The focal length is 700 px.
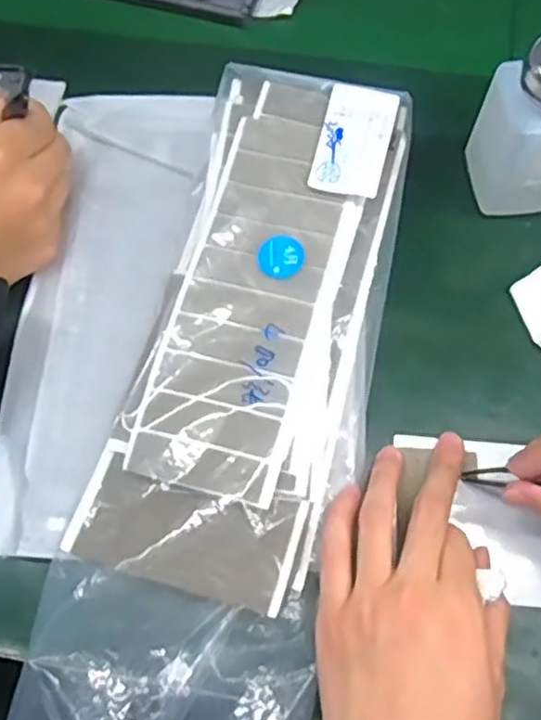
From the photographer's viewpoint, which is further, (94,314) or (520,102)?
(94,314)

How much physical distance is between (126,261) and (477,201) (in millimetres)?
217

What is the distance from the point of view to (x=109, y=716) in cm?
31.5

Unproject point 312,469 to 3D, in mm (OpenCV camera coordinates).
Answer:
(21, 55, 357)

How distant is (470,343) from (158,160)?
219 millimetres

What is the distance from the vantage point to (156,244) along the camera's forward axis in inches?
16.32

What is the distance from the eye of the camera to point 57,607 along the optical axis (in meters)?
0.338

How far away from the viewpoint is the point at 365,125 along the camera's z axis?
402 mm

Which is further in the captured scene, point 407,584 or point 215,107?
point 215,107

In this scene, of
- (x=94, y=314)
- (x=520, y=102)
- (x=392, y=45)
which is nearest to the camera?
(x=520, y=102)

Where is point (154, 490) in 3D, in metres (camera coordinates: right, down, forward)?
(-0.057, 0.064, 0.350)

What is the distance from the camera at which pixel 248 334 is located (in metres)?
0.367

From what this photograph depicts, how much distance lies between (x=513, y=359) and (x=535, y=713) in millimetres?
175

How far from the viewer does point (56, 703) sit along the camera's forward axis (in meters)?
0.318

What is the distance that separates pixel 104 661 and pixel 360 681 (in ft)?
0.376

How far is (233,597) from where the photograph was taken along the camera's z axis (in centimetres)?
32.6

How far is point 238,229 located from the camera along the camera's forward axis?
1.289 feet

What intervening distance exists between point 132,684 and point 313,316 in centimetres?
19.3

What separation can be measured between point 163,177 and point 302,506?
0.711 ft

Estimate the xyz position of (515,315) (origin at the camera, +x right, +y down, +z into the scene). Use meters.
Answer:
(0.141, -0.026, 0.399)

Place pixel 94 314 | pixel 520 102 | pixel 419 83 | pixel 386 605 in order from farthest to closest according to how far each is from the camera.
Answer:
pixel 419 83 → pixel 94 314 → pixel 520 102 → pixel 386 605

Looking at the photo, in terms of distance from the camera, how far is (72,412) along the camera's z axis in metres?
0.378

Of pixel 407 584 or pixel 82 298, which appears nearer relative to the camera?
pixel 407 584
